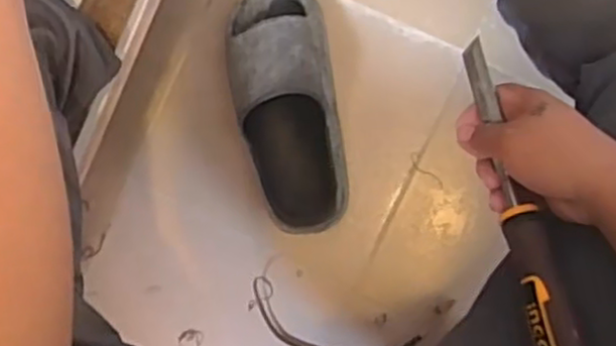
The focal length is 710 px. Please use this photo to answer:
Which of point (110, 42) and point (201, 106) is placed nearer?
point (110, 42)

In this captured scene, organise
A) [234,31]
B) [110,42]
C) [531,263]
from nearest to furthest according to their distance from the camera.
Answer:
[531,263] < [110,42] < [234,31]

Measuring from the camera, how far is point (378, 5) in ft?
2.737

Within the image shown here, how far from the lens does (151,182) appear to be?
0.882 metres

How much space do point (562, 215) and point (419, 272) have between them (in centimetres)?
34.6

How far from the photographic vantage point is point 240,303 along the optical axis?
0.850 meters

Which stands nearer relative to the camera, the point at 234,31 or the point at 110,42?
the point at 110,42

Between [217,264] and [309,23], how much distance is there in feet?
0.998

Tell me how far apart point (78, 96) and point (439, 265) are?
1.371 feet

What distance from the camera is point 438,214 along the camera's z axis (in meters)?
0.794

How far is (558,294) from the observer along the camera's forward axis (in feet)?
1.462

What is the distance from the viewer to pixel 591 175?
1.424 feet

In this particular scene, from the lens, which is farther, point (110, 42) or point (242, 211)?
point (242, 211)

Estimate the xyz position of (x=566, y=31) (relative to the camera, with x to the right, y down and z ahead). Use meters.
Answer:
(0.204, -0.111, 0.548)

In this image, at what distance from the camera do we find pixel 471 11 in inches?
31.03

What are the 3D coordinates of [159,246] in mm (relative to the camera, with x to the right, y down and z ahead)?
(-177, 91, 881)

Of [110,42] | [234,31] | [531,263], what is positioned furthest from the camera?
[234,31]

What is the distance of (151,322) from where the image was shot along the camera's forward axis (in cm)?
87.7

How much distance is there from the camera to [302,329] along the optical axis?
83.1cm

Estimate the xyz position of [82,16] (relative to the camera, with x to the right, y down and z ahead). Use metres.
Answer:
(-0.202, -0.141, 0.670)

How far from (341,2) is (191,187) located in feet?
0.929

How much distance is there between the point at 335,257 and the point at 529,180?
40.3 centimetres

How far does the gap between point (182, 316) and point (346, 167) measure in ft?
0.882
